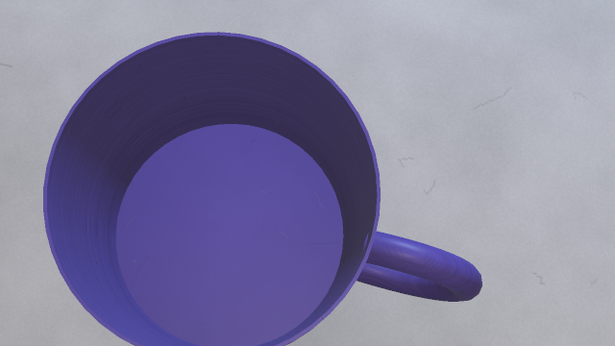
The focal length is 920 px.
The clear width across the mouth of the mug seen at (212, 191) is 9.0 centimetres.
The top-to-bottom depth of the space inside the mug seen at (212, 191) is 8.0 centimetres.
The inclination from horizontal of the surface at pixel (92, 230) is 86 degrees.
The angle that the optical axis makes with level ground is 78 degrees.
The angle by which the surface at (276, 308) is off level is 0 degrees.
